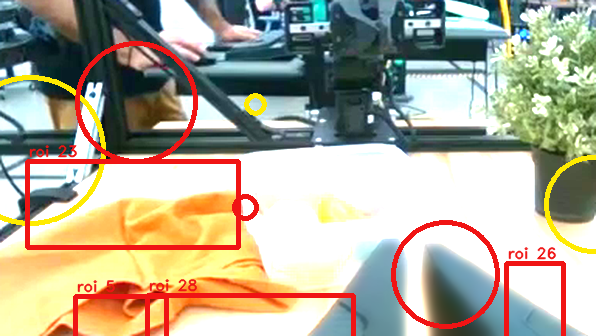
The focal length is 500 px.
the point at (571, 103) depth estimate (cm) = 42.7
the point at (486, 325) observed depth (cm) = 6.6
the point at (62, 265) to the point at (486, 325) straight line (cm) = 45.7
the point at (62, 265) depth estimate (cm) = 45.8
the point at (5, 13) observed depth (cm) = 87.6
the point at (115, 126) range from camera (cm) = 76.3
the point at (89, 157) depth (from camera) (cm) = 70.0
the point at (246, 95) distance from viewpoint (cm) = 109.6
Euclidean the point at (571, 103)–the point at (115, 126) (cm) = 60.6
